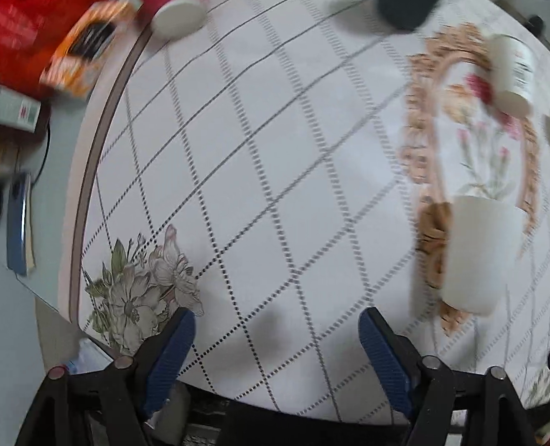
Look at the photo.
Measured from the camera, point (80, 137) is 263 mm away.
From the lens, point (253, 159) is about 258 mm away.
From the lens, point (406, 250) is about 240 mm away.
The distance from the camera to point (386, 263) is 243 mm.
